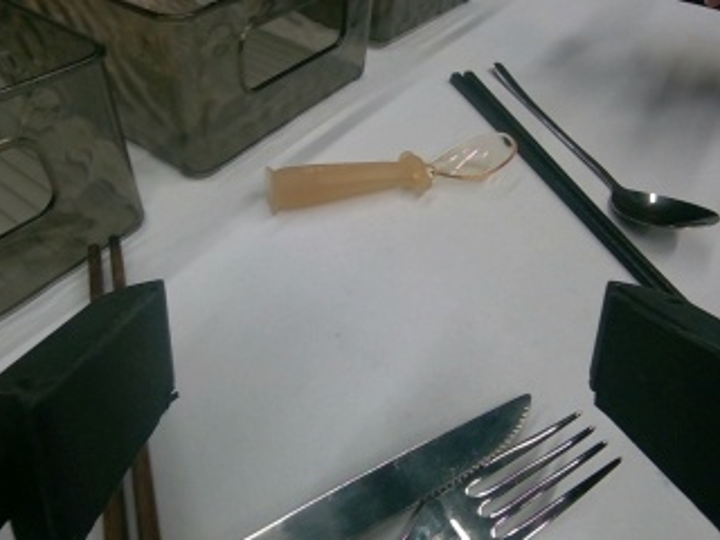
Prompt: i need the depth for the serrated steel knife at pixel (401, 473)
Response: Depth: 6 in.

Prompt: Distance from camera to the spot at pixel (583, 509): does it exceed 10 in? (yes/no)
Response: No.

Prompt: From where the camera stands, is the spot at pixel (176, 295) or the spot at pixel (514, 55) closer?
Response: Pretty sure it's the spot at pixel (176, 295).

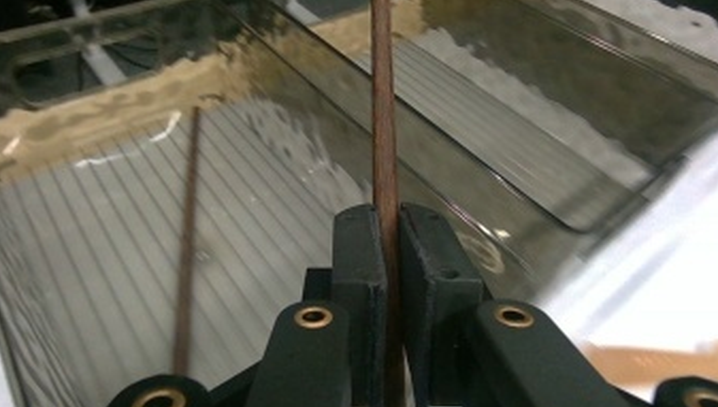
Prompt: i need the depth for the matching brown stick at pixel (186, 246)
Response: Depth: 10 in.

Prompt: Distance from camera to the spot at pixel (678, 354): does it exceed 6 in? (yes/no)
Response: Yes.

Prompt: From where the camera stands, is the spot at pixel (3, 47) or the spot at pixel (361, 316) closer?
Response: Pretty sure it's the spot at pixel (361, 316).

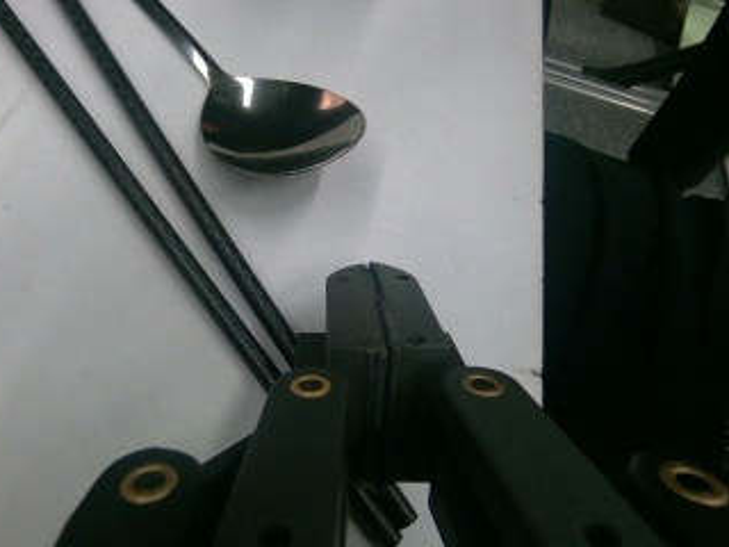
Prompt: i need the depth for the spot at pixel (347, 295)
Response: Depth: 4 in.

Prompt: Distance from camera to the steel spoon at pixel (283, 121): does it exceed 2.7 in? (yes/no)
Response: Yes.

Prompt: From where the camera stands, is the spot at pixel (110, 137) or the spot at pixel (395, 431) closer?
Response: Pretty sure it's the spot at pixel (395, 431).

